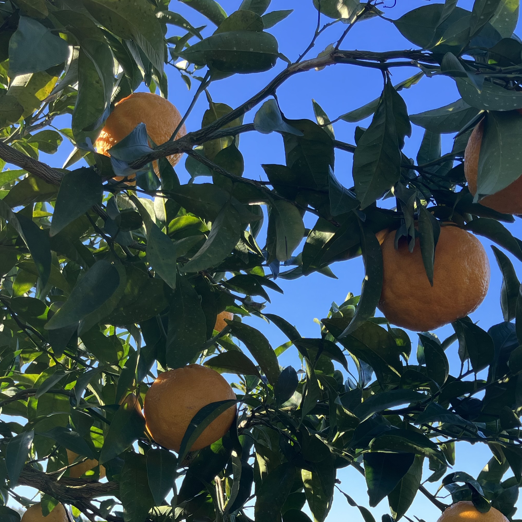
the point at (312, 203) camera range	57.3 centimeters
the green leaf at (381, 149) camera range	49.0 centimeters
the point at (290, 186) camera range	57.1 centimeters
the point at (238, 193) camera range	57.3 centimeters
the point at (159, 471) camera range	66.9 centimeters
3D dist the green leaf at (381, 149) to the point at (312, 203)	9.1 centimeters
